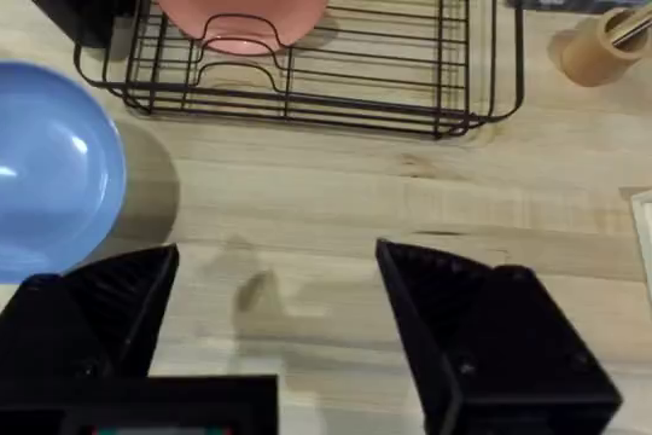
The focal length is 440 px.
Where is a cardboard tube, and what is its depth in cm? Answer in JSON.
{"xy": [594, 62], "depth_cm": 45.9}
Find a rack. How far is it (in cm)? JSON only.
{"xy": [393, 68], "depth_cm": 49.7}
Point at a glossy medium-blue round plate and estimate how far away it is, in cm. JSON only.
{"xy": [9, 185], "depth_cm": 36.7}
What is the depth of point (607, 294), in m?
0.45
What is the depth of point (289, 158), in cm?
47.5
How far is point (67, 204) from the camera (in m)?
0.37
